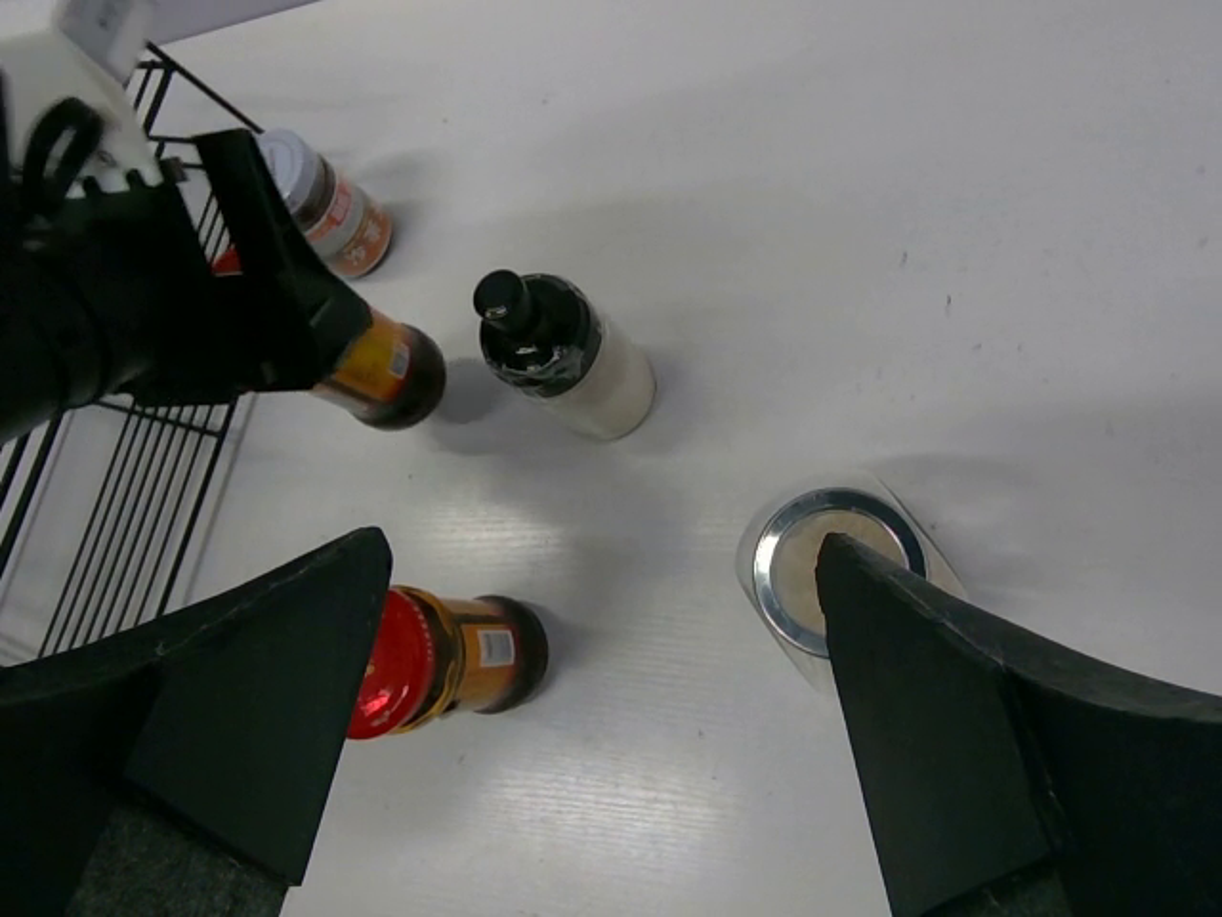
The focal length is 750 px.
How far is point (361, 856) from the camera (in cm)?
44.7
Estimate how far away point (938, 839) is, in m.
0.090
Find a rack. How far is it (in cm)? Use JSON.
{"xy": [121, 472], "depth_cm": 58.2}
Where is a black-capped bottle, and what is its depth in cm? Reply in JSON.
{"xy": [545, 342], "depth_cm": 35.1}
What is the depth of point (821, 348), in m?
0.423
